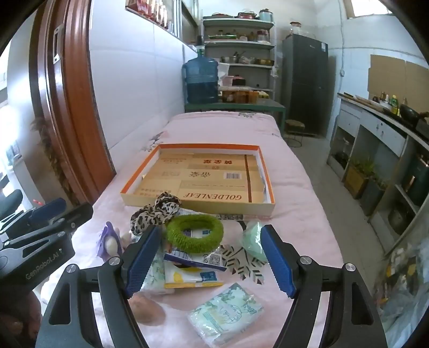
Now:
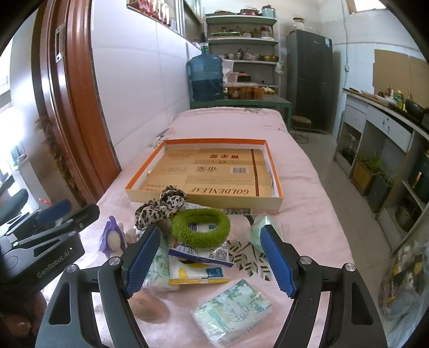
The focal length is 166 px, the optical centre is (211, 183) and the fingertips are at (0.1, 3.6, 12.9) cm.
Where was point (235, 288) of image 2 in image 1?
[228, 292]
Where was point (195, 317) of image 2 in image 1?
[190, 319]
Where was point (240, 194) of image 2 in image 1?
[233, 200]
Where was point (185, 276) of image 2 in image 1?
[180, 280]
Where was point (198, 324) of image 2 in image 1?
[193, 326]
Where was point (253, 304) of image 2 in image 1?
[246, 307]
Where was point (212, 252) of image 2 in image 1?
[206, 256]
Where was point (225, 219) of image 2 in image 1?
[218, 224]
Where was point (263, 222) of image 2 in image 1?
[255, 227]
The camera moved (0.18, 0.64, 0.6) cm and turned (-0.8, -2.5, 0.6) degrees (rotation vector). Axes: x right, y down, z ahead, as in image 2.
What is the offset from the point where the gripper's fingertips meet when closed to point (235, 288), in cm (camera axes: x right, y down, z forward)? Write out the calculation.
Match in image 1: (228, 292)
Lens distortion: too large to triangulate
Depth ≈ 15.9 cm
Right of the camera ≈ 2.7 cm
Down from the camera ≈ 12.0 cm
From the fingertips = (right, down, depth) - fingertips = (2.7, 12.0, 15.9) - (0.1, 3.6, 12.9) = (2.6, 8.4, 3.0) cm
Would closing now pinch that exact spot? no
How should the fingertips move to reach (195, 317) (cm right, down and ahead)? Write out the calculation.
Match in image 1: (190, 319)
Lens distortion: too large to triangulate
Depth ≈ 13.6 cm
Right of the camera ≈ -1.8 cm
Down from the camera ≈ 14.7 cm
From the fingertips = (right, down, depth) - fingertips = (-1.8, 14.7, 13.6) - (0.1, 3.6, 12.9) = (-1.9, 11.1, 0.7) cm
Would closing now pinch that exact spot? no
